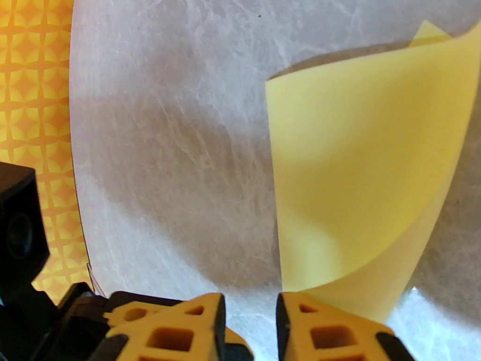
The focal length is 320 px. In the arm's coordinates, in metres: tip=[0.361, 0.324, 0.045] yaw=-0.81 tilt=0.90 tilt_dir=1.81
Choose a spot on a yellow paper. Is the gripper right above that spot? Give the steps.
Yellow paper: at (367, 134)
Spot straight below the gripper: (323, 256)
Gap right in the image ≈ 0.016 m
Gap up in the image ≈ 0.049 m
Image right, in the arm's axes = (cos(yaw), sin(yaw)) = (cos(-0.81), sin(-0.81)) = (0.689, -0.724)
Image up, in the arm's axes = (-sin(yaw), cos(yaw)) = (0.724, 0.689)
Move = gap right × image right + gap up × image up = 0.016 × (0.689, -0.724) + 0.049 × (0.724, 0.689) = (0.046, 0.022) m
New position = tip + move = (0.361, 0.324) + (0.046, 0.022) = (0.407, 0.346) m
Distance to move = √(0.046² + 0.022²) = 0.051 m
Lined up (within 0.02 m)? 0.051 ≥ 0.02, so no
